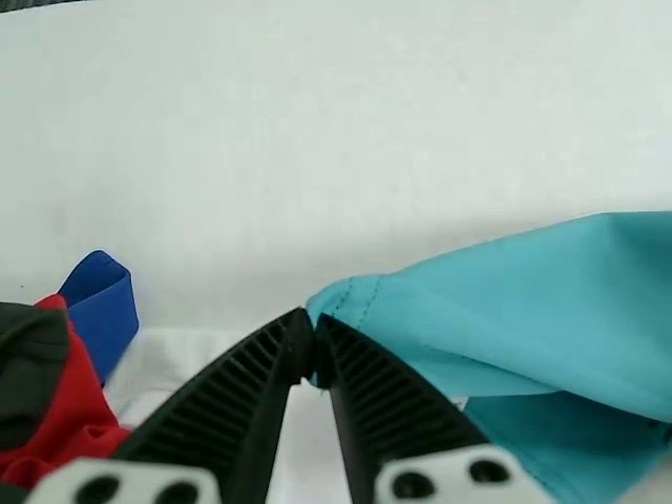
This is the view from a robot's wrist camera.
The surface at x=314, y=41 farther than the surface at x=315, y=238 by (cm)?
about 4.5 cm
What's the z-distance of the surface at x=540, y=431 from the camera (cm)?
about 17.4 cm
Depth estimate for the surface at x=389, y=63, please. I need it in cm.
about 26.5 cm
Let me know the depth of the surface at x=183, y=437. I need it in cm.
about 8.5 cm
farther from camera: the surface at x=583, y=139 or the surface at x=62, y=332?
the surface at x=583, y=139
